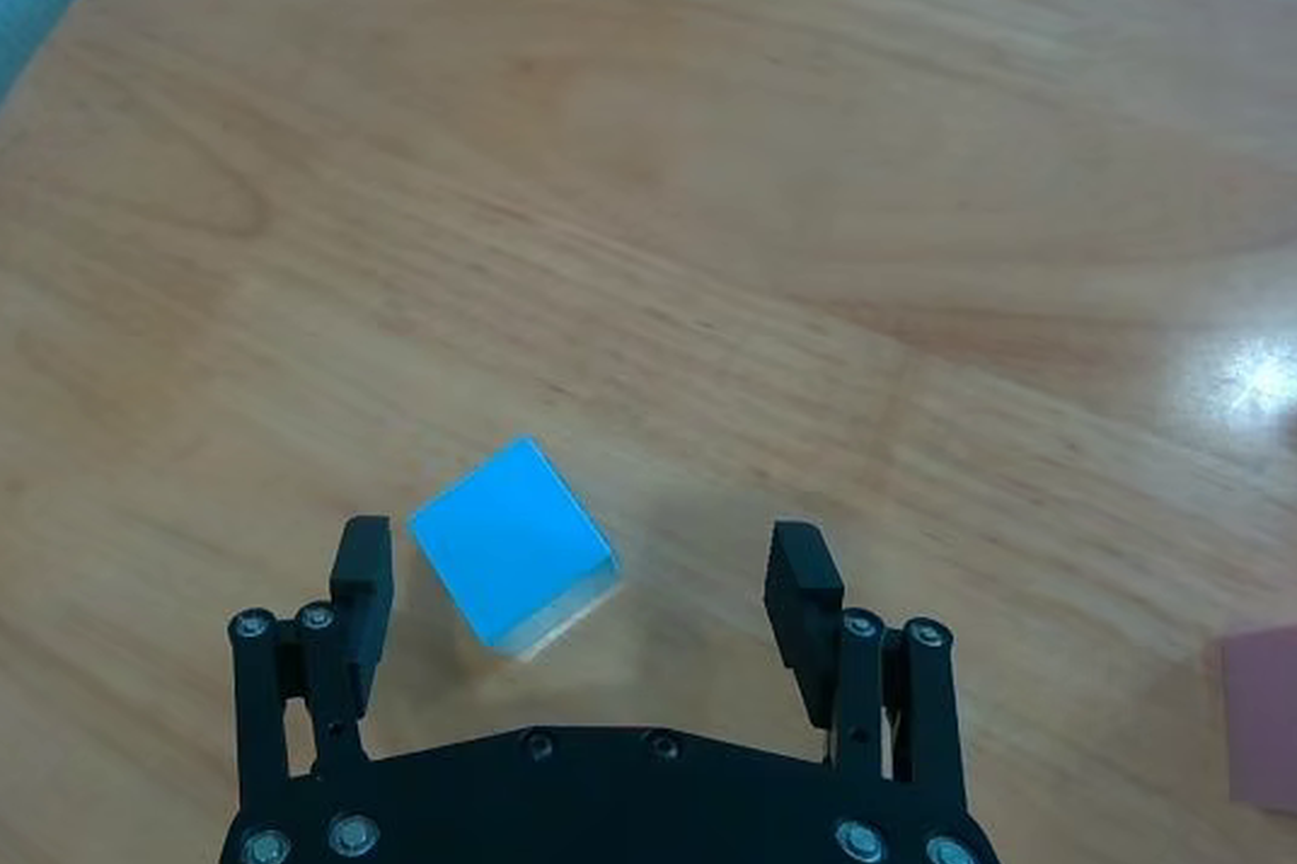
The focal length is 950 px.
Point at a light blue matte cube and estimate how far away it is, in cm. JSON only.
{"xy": [519, 553], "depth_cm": 18.6}
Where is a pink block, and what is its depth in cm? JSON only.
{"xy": [1261, 661], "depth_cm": 17.3}
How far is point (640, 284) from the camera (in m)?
0.238
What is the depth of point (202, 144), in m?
0.280
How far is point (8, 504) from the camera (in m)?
0.242
